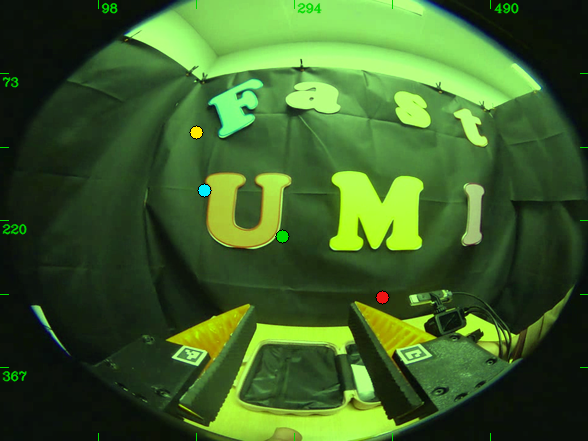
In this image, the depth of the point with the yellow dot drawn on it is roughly 62 cm.
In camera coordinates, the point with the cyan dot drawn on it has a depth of 62 cm.
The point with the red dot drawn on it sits 56 cm from the camera.
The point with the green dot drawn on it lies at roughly 61 cm from the camera.
